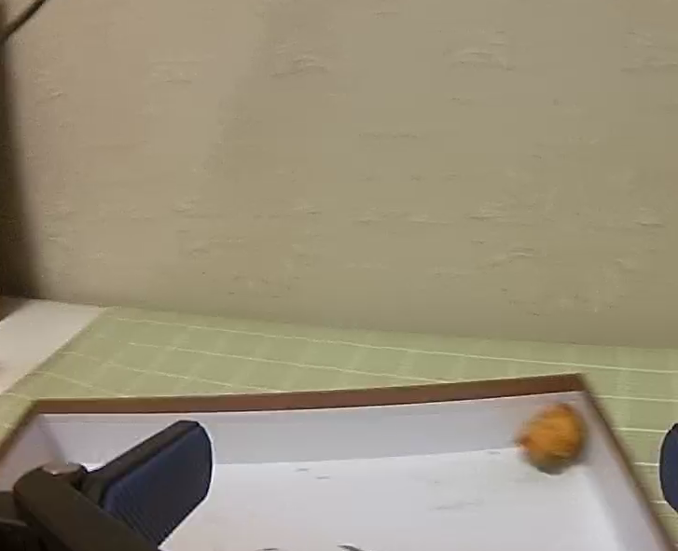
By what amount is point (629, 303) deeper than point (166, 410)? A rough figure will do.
11 centimeters.
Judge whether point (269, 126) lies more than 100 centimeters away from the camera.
No.
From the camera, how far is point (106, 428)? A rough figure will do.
40 centimeters.
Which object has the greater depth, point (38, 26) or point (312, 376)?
Point (38, 26).
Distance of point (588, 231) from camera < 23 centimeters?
No.
